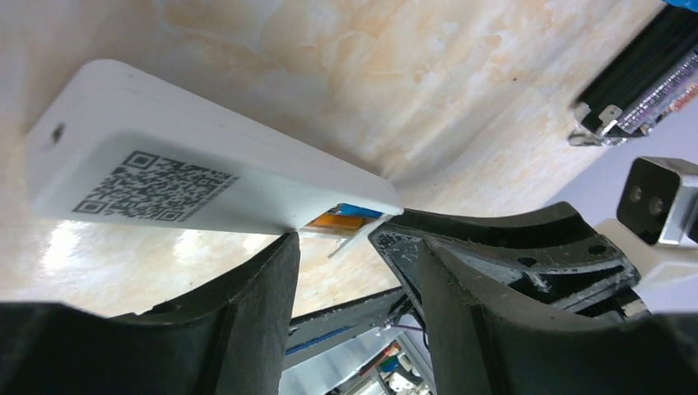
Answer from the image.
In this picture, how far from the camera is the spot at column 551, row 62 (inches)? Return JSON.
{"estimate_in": 8.7}
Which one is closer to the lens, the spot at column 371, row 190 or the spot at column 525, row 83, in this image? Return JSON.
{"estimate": "spot at column 371, row 190"}
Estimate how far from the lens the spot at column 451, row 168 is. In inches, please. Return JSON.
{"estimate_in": 10.2}
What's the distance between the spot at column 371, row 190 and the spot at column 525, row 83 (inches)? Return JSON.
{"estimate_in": 5.3}
